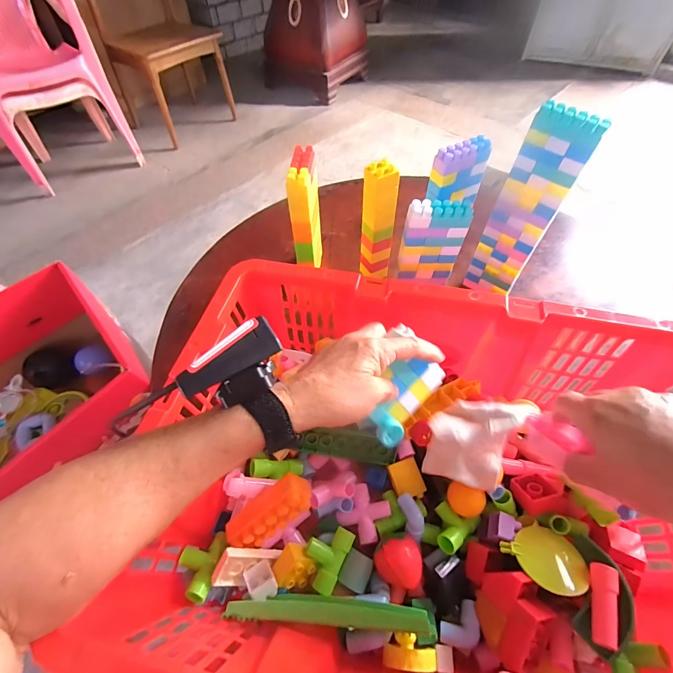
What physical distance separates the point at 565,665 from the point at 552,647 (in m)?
0.012

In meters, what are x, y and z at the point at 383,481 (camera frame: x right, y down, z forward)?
(0.052, 0.159, 0.382)

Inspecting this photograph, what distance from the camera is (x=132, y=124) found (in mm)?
1806

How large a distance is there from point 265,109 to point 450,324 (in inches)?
84.01

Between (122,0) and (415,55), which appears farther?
(415,55)

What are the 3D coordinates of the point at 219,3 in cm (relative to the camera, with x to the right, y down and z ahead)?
(-69.4, -197.2, 205.5)

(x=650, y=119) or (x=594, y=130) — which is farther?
(x=650, y=119)

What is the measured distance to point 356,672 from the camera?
0.280 meters

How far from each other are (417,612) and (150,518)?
0.239 m

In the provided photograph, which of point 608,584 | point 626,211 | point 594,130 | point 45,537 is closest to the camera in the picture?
point 45,537

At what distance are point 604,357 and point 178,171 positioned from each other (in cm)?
184.0

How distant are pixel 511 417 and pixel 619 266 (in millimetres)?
1367

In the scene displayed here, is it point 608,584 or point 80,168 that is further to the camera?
point 80,168

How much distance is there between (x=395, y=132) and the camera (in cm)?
186.8

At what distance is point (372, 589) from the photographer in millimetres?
328

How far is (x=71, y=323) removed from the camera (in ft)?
2.012

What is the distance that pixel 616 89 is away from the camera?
76.77 inches

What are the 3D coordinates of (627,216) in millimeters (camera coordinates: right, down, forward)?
(1136, -470, 1357)

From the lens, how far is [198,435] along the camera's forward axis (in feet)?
0.744

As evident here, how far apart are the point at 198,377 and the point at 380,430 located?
16.9 centimetres

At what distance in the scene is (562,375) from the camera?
39.3 cm

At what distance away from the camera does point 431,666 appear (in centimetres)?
28.1

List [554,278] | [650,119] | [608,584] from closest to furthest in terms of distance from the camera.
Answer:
[608,584] → [554,278] → [650,119]
